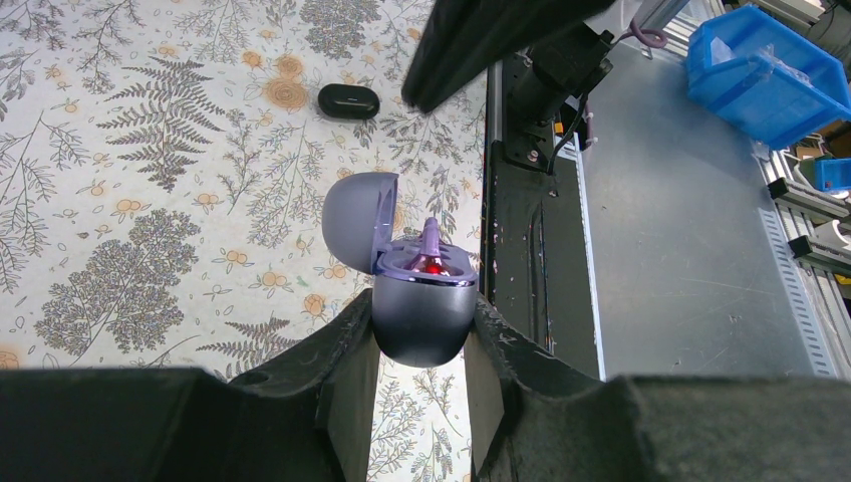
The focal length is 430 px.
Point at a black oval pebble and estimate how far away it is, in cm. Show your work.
Position in the image: (346, 100)
Opposite edges: (318, 101), (378, 101)
Size in the image = 378 − 318 = 60 px
Actual size ≈ 6.4 cm
Distance from the camera = focal length × actual size ÷ size in the image = 430 × 6.4 ÷ 60 = 45.9 cm
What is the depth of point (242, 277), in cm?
36.3
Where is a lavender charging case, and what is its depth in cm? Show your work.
Position in the image: (423, 303)
Opposite edges: (358, 174), (453, 358)
Size in the image = √((453 − 358)² + (358 − 174)²) = 207 px
Actual size ≈ 5.3 cm
Distance from the camera = focal length × actual size ÷ size in the image = 430 × 5.3 ÷ 207 = 11.0 cm
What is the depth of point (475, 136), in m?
0.53
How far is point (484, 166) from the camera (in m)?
0.52
